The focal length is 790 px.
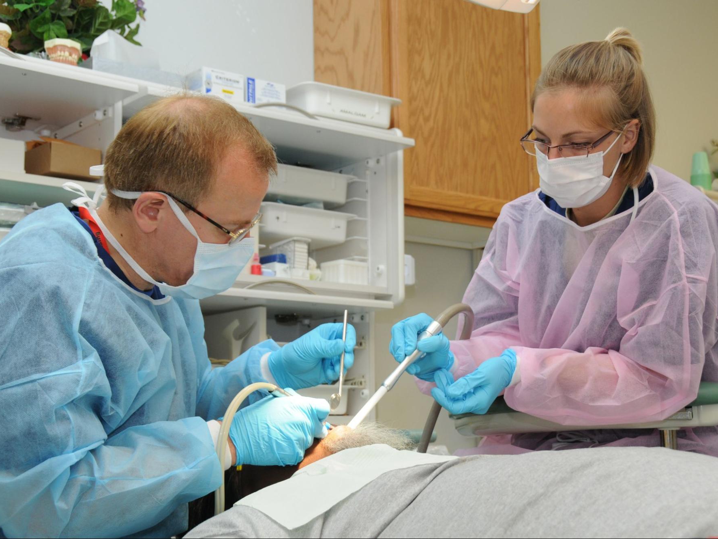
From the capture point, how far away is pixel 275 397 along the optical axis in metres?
1.39

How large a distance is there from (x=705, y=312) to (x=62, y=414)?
3.78 feet

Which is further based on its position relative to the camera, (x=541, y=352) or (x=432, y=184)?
(x=432, y=184)

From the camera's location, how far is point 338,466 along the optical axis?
44.6 inches

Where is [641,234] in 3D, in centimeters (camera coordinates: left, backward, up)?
(-55, -154, 7)

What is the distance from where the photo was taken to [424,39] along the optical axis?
8.70 ft

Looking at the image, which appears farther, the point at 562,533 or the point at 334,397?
the point at 334,397

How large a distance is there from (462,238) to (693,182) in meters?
1.23

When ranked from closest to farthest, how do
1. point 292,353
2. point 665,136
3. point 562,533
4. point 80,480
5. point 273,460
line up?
point 562,533 → point 80,480 → point 273,460 → point 292,353 → point 665,136

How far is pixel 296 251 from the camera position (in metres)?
2.34

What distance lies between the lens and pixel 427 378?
161 centimetres

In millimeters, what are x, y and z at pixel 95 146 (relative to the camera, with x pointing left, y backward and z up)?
(688, -2054, 322)

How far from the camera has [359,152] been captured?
253 centimetres

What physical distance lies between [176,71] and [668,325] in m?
1.74

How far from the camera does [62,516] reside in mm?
1026

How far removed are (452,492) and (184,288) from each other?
628 mm

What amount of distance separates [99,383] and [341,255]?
156 centimetres

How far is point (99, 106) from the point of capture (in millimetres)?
2060

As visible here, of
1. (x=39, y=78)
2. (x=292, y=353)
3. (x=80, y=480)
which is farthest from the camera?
(x=39, y=78)

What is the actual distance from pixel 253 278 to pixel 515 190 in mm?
1162

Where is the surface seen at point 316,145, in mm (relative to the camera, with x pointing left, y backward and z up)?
(131, -2449, 387)

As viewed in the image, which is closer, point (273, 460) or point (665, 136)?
point (273, 460)

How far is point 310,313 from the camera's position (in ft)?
8.36
